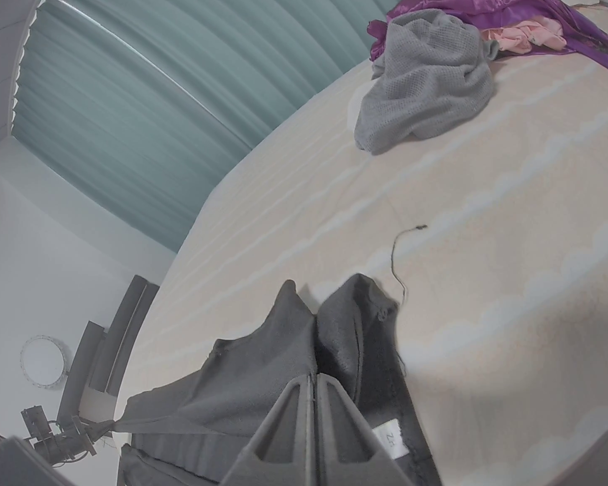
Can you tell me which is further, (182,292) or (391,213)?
(182,292)

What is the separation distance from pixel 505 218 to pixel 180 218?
2285mm

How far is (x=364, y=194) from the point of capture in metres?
0.23

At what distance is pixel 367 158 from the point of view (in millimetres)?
271

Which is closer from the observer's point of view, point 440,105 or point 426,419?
point 426,419

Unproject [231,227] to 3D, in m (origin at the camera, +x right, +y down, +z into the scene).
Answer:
(-0.178, -0.041, 0.517)

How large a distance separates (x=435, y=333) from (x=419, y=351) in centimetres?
1.4

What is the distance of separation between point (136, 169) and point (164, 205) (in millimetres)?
427

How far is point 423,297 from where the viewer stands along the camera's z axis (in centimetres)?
12.5

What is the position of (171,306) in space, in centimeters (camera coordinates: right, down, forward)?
(-37.5, 17.2, 53.3)

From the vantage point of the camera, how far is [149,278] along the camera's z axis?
199.6 cm

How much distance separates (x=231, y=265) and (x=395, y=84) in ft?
1.18

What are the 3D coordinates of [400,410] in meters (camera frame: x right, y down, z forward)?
(0.053, 0.089, 0.090)

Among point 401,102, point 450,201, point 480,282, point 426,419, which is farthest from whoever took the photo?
point 401,102

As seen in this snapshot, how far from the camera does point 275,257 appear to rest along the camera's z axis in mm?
283

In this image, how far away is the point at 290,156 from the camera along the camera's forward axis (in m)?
0.53

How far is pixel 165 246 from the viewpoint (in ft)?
7.43

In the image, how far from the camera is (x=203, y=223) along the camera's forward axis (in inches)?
35.04

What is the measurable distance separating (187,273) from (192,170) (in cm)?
129.4

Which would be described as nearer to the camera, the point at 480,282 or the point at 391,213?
the point at 480,282

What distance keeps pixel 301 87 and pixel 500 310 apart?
1404 mm

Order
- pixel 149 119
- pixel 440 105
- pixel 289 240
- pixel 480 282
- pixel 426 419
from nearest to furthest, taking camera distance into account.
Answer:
pixel 426 419, pixel 480 282, pixel 440 105, pixel 289 240, pixel 149 119

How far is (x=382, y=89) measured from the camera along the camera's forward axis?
22.4cm
